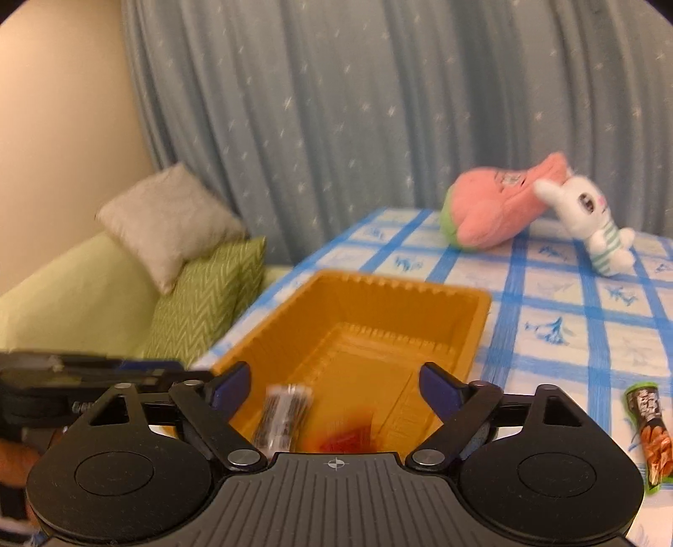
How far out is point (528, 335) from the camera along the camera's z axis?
31.0cm

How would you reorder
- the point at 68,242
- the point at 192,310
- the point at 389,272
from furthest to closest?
the point at 68,242 → the point at 192,310 → the point at 389,272

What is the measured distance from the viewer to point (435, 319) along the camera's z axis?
33.0 centimetres

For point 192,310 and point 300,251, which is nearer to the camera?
point 192,310

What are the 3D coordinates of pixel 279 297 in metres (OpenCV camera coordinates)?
(-0.089, 0.009, 0.491)

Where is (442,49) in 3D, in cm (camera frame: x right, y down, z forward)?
(23.8, -53.5, 51.5)

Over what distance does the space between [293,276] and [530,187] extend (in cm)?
41.9

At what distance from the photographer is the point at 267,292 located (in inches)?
20.05

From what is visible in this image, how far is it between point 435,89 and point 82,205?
4.363ft

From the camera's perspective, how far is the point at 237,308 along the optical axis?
917 mm

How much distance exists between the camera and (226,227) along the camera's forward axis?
3.649 ft

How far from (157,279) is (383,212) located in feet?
2.39

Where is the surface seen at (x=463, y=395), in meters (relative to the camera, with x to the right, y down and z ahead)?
(0.041, 0.034, 0.091)

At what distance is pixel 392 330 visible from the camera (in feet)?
1.21

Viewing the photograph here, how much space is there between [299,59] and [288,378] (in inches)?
32.50

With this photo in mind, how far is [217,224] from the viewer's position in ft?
3.54

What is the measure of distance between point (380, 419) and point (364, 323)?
0.456ft

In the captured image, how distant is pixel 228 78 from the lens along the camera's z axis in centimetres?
84.7

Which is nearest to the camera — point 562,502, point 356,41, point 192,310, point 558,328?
point 562,502

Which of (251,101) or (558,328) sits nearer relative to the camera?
(558,328)

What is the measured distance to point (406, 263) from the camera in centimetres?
51.1

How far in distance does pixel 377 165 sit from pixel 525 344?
0.62 metres

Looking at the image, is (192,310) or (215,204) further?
(215,204)
